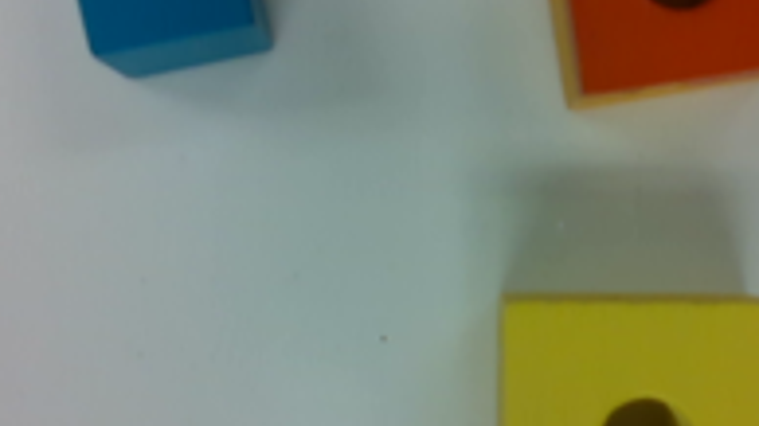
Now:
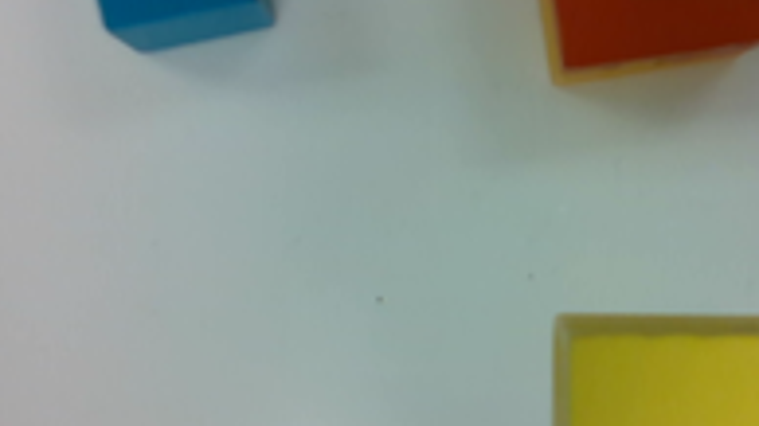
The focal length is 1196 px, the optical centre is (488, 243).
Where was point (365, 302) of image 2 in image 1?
[368, 344]
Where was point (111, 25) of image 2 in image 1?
[98, 50]
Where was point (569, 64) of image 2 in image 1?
[586, 87]
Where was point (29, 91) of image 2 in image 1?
[13, 120]
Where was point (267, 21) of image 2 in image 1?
[266, 45]
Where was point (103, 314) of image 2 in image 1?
[89, 356]
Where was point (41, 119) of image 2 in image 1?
[25, 149]
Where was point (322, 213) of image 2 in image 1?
[323, 248]
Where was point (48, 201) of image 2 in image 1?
[32, 235]
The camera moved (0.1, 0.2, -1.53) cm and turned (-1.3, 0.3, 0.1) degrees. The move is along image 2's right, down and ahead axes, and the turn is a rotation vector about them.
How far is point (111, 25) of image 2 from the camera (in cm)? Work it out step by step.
Same point in image 1: (98, 50)
Lens distortion: small
With the camera's turn undone = (98, 50) rotated by (1.3, -0.3, -0.1) degrees = (89, 22)
Parallax in x = 89 - 111 = -22 px
Pixels from centre = 89 - 488 = -399 px
Depth = (focal length × move right - pixels from centre × move ahead) / parallax = (1196 × 0.1 - (-399) × (-1.53)) / (-22) = (119.6 - 610.47) / (-22) = -490.87 / (-22) = 22.3 cm
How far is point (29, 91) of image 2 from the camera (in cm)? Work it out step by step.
Same point in image 1: (13, 120)
Lens distortion: small
With the camera's turn undone = (13, 120) rotated by (1.3, -0.3, -0.1) degrees = (4, 93)
Parallax in x = 4 - 29 = -25 px
Pixels from centre = 4 - 488 = -484 px
Depth = (focal length × move right - pixels from centre × move ahead) / parallax = (1196 × 0.1 - (-484) × (-1.53)) / (-25) = (119.6 - 740.52) / (-25) = -620.92 / (-25) = 24.8 cm
